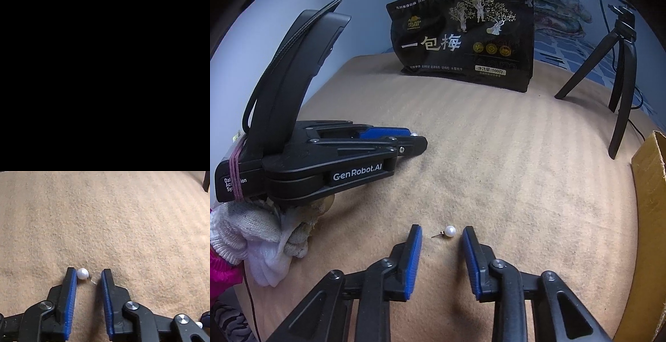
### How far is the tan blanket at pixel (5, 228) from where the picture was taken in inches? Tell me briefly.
The tan blanket at pixel (5, 228) sits about 5.0 inches away.

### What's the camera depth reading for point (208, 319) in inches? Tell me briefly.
4.8 inches from the camera.

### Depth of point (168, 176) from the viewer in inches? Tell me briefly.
8.4 inches from the camera.

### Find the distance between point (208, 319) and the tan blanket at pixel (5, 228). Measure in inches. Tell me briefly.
That's roughly 7.8 inches.

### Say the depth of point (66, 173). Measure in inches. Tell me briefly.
Close to 6.8 inches.

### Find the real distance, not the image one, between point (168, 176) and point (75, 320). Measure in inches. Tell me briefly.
Roughly 8.7 inches.

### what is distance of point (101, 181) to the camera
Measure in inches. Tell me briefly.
Roughly 7.0 inches.

